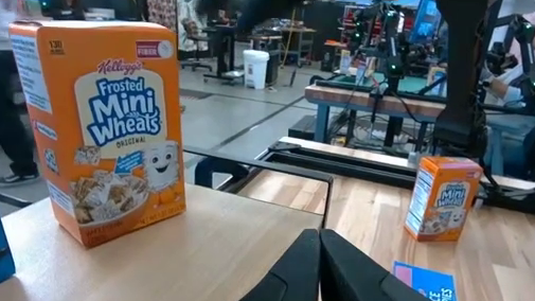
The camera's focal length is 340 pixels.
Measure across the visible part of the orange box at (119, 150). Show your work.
Real span ≈ 12.3 cm
Endpoints: (89, 21), (138, 228)
Apparent span = sqrt((138 - 89)^2 + (228 - 21)^2) = 213 px
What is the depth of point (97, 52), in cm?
17.5
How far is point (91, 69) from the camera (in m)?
0.176
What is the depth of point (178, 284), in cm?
18.6
